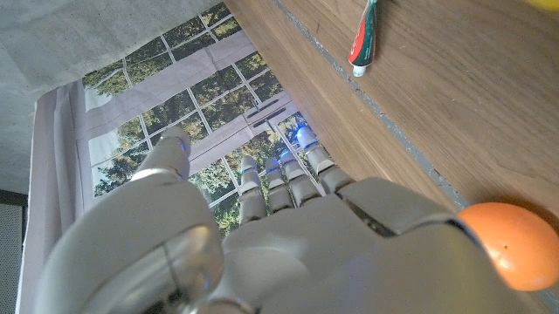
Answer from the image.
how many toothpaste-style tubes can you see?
Just one
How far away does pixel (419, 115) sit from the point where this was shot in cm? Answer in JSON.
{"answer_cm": 26.5}
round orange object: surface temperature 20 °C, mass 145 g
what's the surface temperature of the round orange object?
Its surface temperature is 20 °C.
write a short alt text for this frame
A grey robot hand reaches over a wooden surface with an orange round object and a red, green and white tube nearby.
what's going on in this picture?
A grey robotic hand is held over a printed picture of windows and trees, beside a wood-grain surface with a tube and a round orange object on it.
